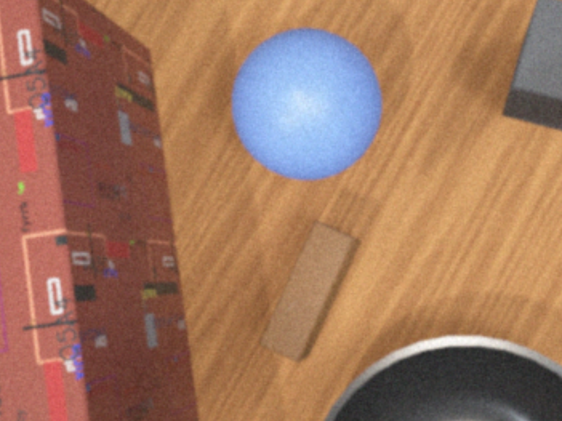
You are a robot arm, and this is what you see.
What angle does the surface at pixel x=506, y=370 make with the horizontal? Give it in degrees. Roughly 46 degrees.
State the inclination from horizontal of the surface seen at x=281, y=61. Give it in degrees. Roughly 24 degrees.
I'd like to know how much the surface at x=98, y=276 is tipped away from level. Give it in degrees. Roughly 90 degrees.
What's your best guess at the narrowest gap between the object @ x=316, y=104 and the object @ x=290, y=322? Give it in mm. Roughly 15 millimetres.
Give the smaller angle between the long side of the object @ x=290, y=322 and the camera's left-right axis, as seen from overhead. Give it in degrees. Roughly 65 degrees.
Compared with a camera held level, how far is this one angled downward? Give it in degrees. Roughly 77 degrees.
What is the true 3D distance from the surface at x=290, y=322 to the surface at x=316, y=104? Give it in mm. Roughly 83 millimetres.
